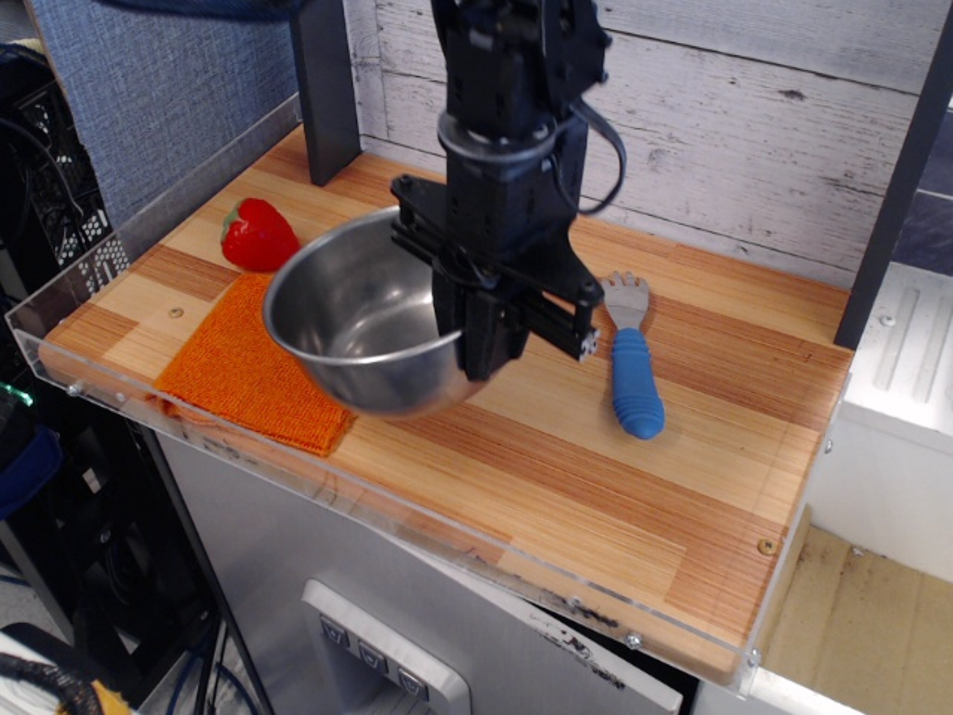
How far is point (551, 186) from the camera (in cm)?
32.1
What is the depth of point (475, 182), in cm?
30.9
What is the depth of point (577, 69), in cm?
28.3
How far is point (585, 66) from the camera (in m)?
0.288
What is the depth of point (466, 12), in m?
0.283
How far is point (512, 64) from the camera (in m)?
0.270
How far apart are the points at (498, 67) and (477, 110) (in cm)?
1.9
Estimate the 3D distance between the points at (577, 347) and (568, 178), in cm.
6.1
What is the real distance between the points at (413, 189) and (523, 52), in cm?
9.4
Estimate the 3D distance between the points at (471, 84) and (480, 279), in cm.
8.4
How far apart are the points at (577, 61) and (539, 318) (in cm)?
9.3
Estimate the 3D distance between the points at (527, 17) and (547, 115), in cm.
3.2
